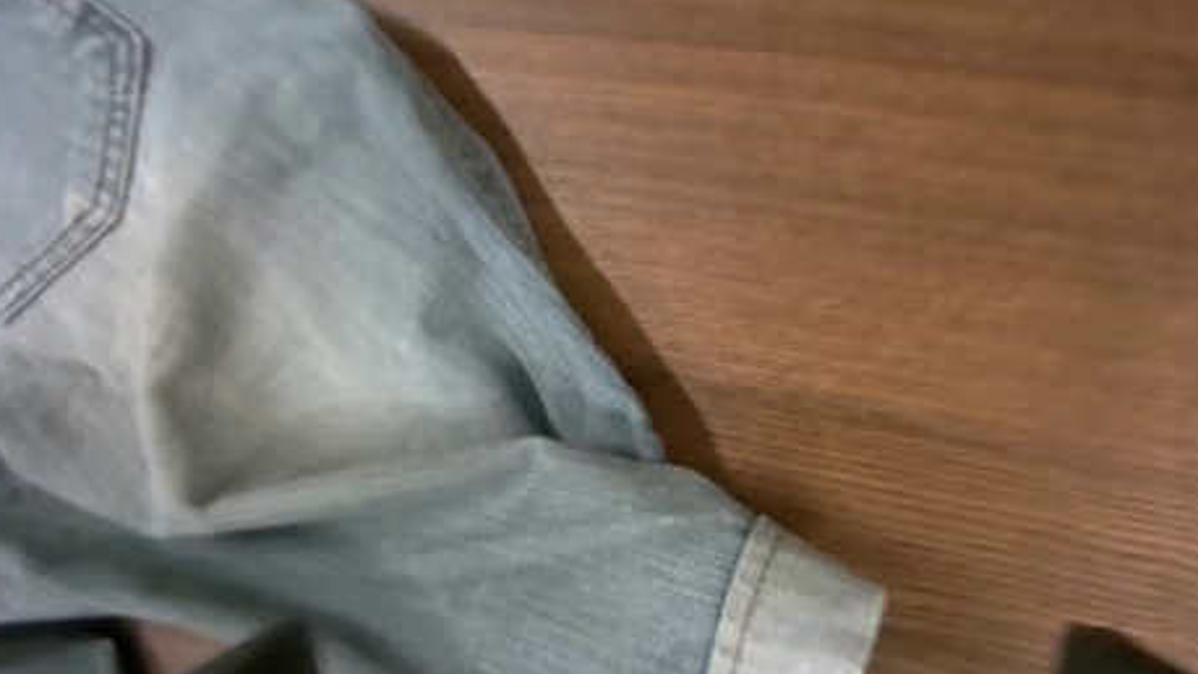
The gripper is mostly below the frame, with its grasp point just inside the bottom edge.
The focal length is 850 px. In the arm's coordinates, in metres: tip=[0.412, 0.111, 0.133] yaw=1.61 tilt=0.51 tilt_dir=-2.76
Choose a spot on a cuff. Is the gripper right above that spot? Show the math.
Cuff: at (799, 612)
Where the gripper would land: (807, 503)
Offset right in the image ≈ 0.000 m
Offset up in the image ≈ -0.023 m
Image right, in the arm's axes = (cos(yaw), sin(yaw)) = (cos(1.61), sin(1.61)) = (-0.039, 0.999)
Image up, in the arm's axes = (-sin(yaw), cos(yaw)) = (-0.999, -0.039)
Move = offset right × image right + offset up × image up = 0.000 × (-0.039, 0.999) + (-0.023) × (-0.999, -0.039) = (0.023, 0.001) m
Target = tip + move = (0.412, 0.111) + (0.023, 0.001) = (0.435, 0.112) m
Length of the move = √(0.023² + 0.001²) = 0.023 m
Lined up (within 0.02 m)? 0.023 ≥ 0.02, so no
